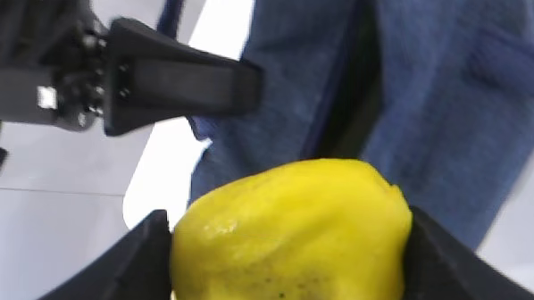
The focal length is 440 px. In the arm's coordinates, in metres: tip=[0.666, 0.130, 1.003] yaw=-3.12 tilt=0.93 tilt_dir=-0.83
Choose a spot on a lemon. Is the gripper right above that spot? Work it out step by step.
Lemon: at (291, 252)
Going straight down, the gripper lands at: (283, 238)
Gap right in the picture: about 0.014 m
Gap up in the picture: about -0.003 m
Picture right, in the arm's axes = (cos(yaw), sin(yaw)) = (cos(-3.12), sin(-3.12)) = (-1.000, -0.022)
Picture up, in the arm's axes = (-sin(yaw), cos(yaw)) = (0.022, -1.000)
Move = gap right * picture right + gap up * picture up = 0.014 * (-1.000, -0.022) + (-0.003) * (0.022, -1.000) = (-0.014, 0.003) m
Target = tip + move = (0.666, 0.130) + (-0.014, 0.003) = (0.652, 0.133) m
Distance to move = sqrt((-0.014)^2 + 0.003^2) = 0.014 m
Lined up (within 0.02 m)? 0.014 < 0.02, so yes
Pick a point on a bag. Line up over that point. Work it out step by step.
Bag: at (421, 81)
Going straight down, the gripper lands at: (283, 238)
Gap right in the picture: about 0.015 m
Gap up in the picture: about 0.062 m
Picture right, in the arm's axes = (cos(yaw), sin(yaw)) = (cos(-3.12), sin(-3.12)) = (-1.000, -0.022)
Picture up, in the arm's axes = (-sin(yaw), cos(yaw)) = (0.022, -1.000)
Move = gap right * picture right + gap up * picture up = 0.015 * (-1.000, -0.022) + 0.062 * (0.022, -1.000) = (-0.014, -0.062) m
Target = tip + move = (0.666, 0.130) + (-0.014, -0.062) = (0.652, 0.068) m
Distance to move = sqrt((-0.014)^2 + (-0.062)^2) = 0.064 m
Lined up before the move (within 0.02 m)? 0.064 >= 0.02, so no
